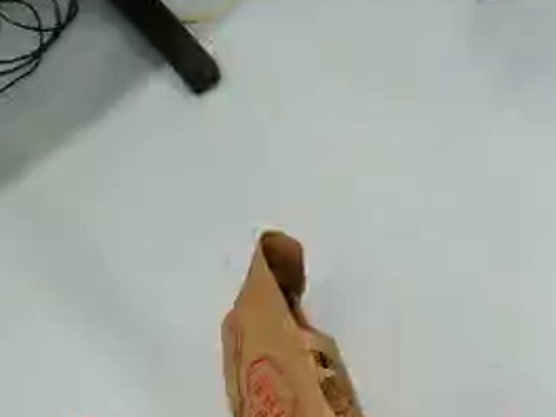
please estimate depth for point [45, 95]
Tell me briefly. The distance from the camera to point [45, 95] is 111.2 cm.
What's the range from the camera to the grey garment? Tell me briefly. I can't find the grey garment in this picture.
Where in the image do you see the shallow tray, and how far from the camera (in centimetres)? I can't tell, because I don't see any shallow tray.
